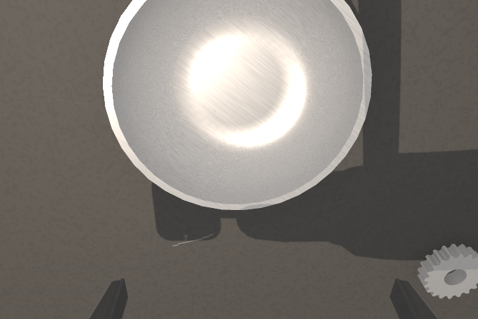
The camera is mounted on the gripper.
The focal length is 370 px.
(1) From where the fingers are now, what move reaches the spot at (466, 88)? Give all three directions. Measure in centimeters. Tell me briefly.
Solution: 9.0 centimetres right, 5.7 centimetres up and 5.7 centimetres forward.
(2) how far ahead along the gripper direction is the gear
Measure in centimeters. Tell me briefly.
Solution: 5.0 centimetres or so.
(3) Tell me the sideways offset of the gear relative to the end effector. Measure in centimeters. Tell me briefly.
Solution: Looks like 11.5 centimetres right.
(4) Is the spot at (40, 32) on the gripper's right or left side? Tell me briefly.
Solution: For the spot at (40, 32), it's left.
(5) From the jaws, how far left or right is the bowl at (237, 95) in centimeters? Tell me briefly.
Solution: 0.8 centimetres left to line up with the bowl.
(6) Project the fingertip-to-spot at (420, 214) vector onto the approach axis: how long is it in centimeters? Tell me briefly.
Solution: Close to 5.5 centimetres.
